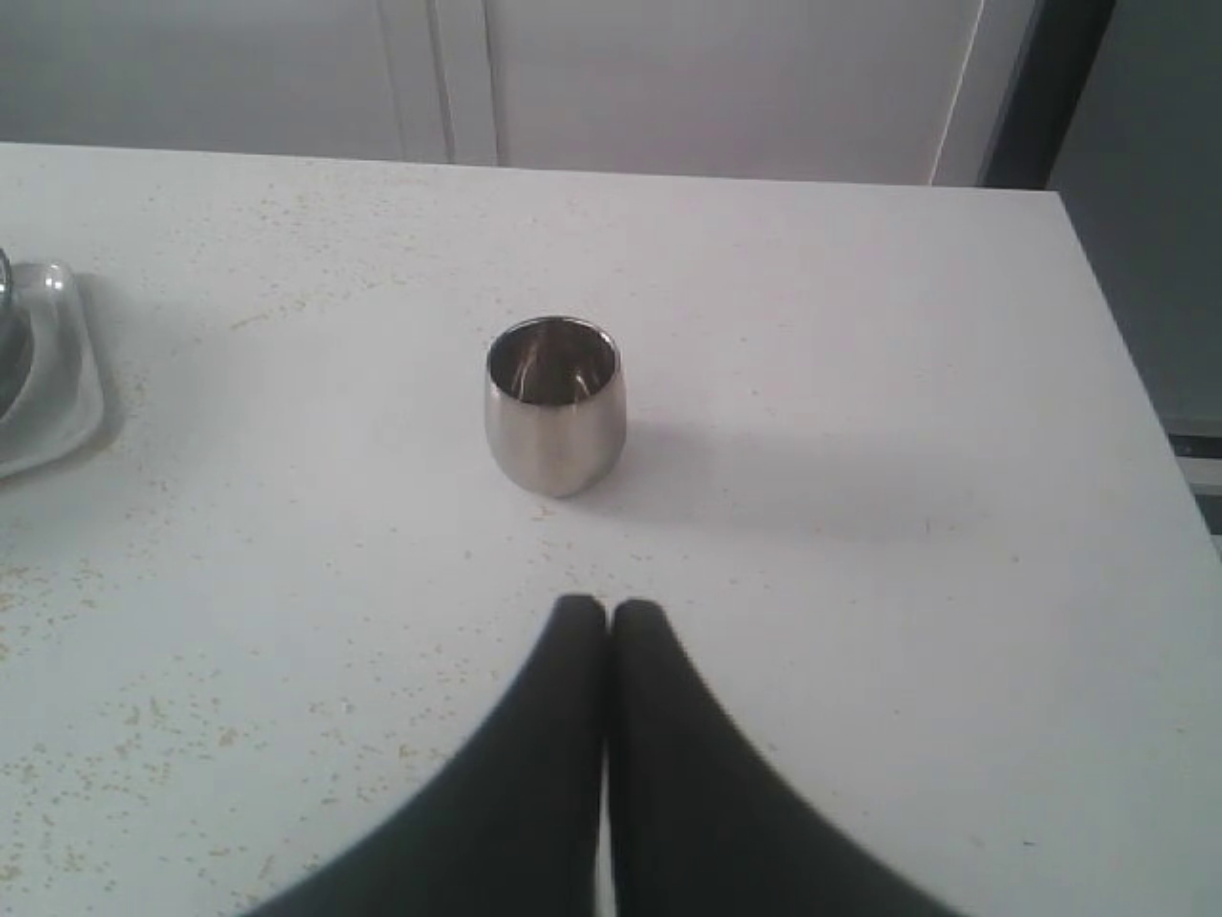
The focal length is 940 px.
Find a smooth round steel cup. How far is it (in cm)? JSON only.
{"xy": [554, 390], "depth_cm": 51.1}
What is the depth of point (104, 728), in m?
0.419
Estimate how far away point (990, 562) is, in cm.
47.1
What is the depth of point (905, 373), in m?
0.566
